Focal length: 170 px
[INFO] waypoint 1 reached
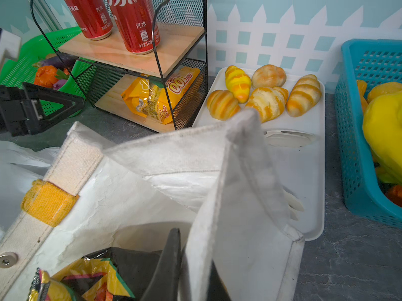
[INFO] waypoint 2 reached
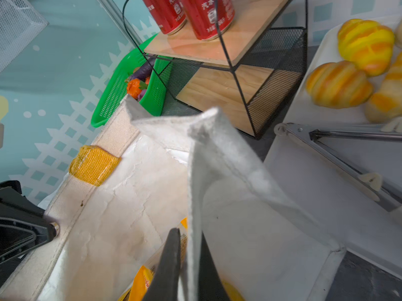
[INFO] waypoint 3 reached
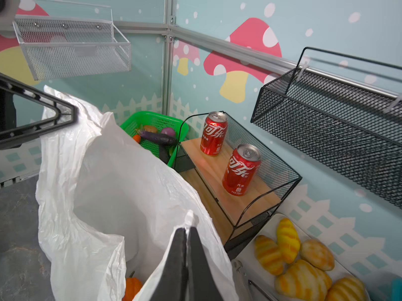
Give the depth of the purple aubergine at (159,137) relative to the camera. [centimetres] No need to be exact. roughly 70 centimeters
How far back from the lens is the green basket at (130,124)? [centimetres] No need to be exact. roughly 71 centimeters
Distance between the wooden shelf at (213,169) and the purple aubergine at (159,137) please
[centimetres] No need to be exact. roughly 32 centimeters
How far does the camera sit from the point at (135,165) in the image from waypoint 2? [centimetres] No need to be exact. roughly 18 centimeters
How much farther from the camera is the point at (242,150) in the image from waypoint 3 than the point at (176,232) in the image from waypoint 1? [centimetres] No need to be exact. 29 centimeters
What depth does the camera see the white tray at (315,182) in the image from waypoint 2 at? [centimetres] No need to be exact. roughly 26 centimeters
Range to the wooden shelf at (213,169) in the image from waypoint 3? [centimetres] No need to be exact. roughly 48 centimeters
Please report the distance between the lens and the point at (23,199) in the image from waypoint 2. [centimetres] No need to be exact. roughly 16 centimeters
